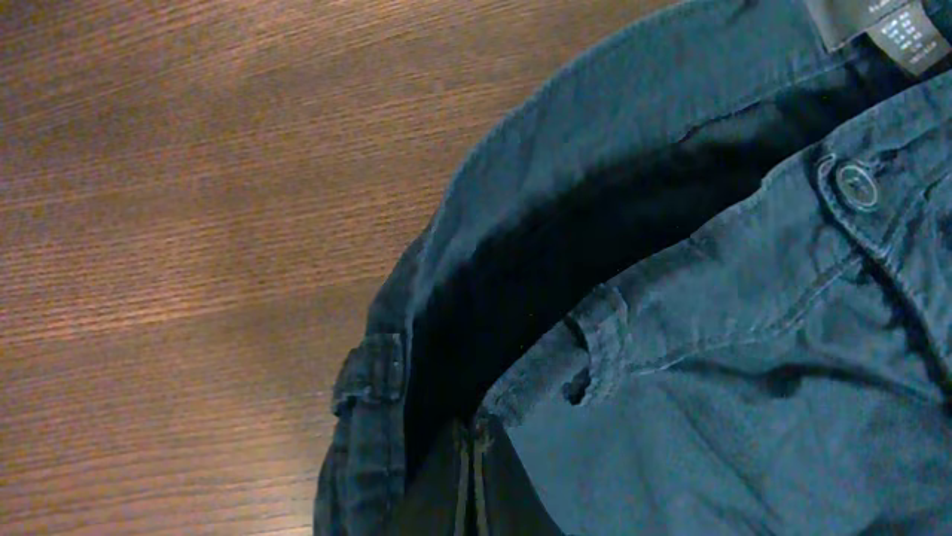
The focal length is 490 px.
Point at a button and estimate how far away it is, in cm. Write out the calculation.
Pixel: (857, 186)
Endpoints: (839, 170), (875, 206)
Size in the image = sqrt((875 - 839)^2 + (206 - 170)^2) = 51 px
Actual size ≈ 1.8 cm
Depth = focal length * actual size / size in the image = 490 * 1.8 / 51 = 17.3 cm
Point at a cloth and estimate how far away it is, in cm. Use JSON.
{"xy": [665, 295], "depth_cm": 16.3}
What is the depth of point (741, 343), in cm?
17.3
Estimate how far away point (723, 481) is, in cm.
17.7
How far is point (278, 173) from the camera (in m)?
0.19
